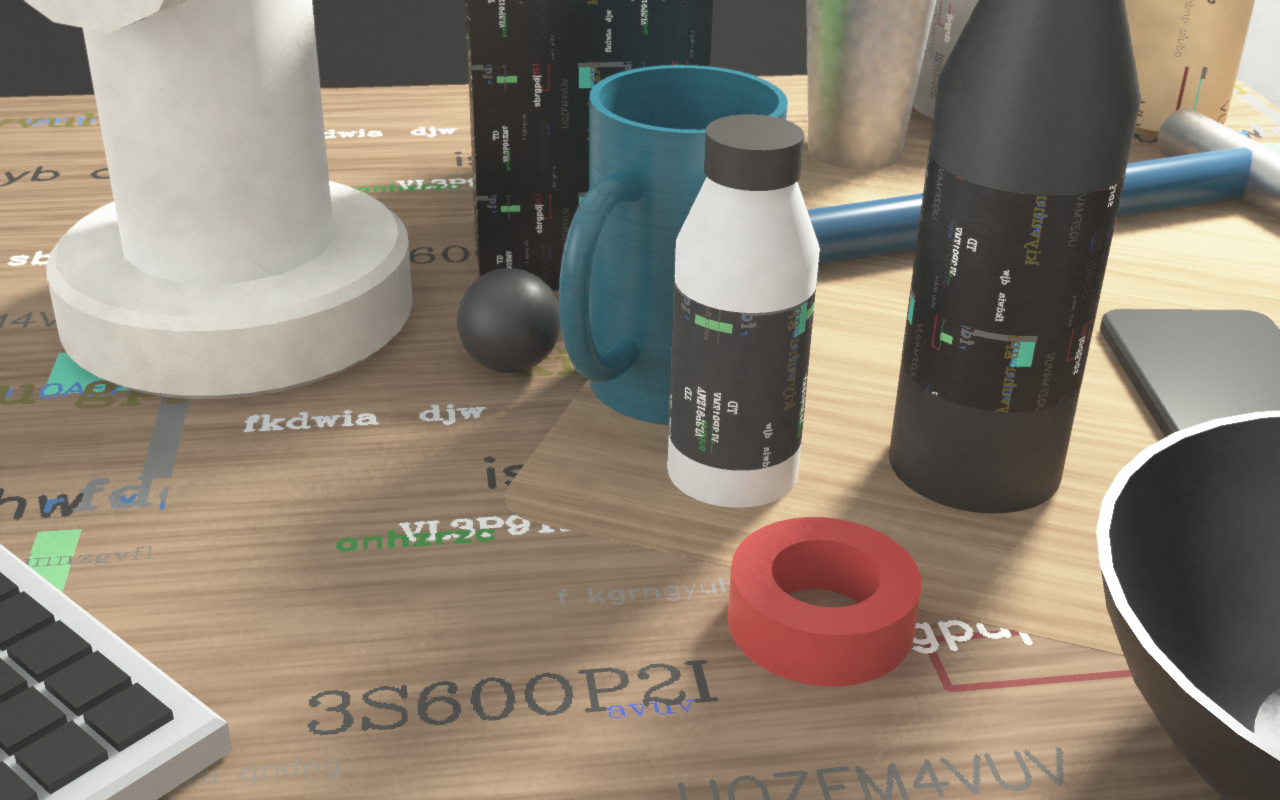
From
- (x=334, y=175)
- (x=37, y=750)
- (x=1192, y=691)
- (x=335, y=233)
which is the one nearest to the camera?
(x=1192, y=691)

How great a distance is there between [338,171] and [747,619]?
0.401 metres

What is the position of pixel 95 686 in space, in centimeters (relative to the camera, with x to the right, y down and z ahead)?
(-14.3, 7.5, 38.2)

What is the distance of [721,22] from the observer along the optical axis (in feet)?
3.467

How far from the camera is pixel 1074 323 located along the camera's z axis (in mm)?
454

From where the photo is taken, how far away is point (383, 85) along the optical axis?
1045mm

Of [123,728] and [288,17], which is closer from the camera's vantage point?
[123,728]

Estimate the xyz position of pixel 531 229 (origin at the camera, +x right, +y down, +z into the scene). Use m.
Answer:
(-0.045, -0.071, 0.602)

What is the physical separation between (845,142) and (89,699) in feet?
1.583

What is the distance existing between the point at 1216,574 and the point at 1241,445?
0.039 meters

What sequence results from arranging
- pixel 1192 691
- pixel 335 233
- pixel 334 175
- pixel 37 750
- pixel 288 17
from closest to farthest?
pixel 1192 691 → pixel 37 750 → pixel 288 17 → pixel 335 233 → pixel 334 175

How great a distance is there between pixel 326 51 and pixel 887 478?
66.7cm

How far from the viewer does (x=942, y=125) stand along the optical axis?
43.9 cm

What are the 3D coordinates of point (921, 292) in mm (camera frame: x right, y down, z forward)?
(91, -35, 467)

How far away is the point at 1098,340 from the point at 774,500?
184 mm

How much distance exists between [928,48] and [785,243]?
38.4 centimetres

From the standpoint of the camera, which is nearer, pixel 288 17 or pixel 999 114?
pixel 999 114

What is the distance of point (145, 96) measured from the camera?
505 mm

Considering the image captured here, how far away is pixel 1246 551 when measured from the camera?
1.404ft

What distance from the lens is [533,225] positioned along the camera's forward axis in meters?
0.601

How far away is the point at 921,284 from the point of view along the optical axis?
0.466 m

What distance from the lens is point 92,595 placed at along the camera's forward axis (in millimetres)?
440
